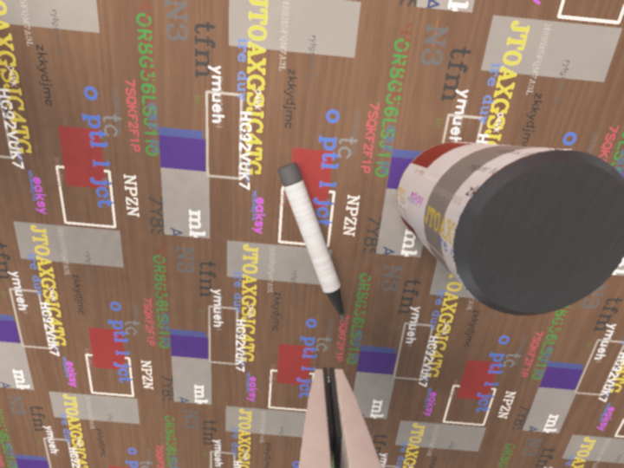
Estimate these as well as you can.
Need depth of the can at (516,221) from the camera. 12.8 cm
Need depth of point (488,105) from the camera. 21.6 cm
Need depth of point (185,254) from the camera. 25.3 cm
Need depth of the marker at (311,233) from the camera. 23.1 cm
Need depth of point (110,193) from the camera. 23.9 cm
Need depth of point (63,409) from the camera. 30.5 cm
